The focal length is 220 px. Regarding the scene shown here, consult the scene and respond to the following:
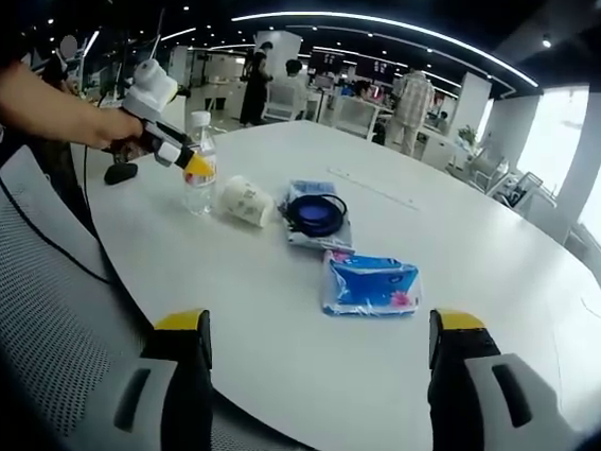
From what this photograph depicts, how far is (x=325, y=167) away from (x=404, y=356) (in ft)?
1.813

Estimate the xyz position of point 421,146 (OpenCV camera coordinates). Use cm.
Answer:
(171.7, -112.1, 271.7)

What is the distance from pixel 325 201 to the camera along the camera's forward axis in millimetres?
431

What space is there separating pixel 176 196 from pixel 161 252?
15.8 cm

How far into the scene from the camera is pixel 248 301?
0.257 m

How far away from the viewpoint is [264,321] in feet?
0.785

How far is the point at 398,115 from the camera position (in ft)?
7.630

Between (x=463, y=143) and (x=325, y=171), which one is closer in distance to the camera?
(x=325, y=171)

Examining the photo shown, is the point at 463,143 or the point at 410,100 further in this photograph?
the point at 463,143

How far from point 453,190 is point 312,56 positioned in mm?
3488

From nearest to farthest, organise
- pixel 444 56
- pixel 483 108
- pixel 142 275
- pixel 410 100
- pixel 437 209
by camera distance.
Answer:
1. pixel 142 275
2. pixel 437 209
3. pixel 410 100
4. pixel 444 56
5. pixel 483 108

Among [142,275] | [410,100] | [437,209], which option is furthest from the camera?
[410,100]

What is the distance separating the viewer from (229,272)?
0.287 m

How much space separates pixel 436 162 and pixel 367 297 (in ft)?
10.172

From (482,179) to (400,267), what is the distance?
250.5cm

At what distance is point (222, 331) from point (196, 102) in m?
6.008

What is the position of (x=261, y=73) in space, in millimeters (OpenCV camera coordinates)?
(-651, -2302, 2813)

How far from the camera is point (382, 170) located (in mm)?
731

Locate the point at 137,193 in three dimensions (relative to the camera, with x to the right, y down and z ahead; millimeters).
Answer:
(-357, -63, 387)

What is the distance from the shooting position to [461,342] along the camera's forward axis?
0.219 feet

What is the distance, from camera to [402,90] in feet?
7.041

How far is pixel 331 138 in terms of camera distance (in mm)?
964

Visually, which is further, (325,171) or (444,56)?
(444,56)
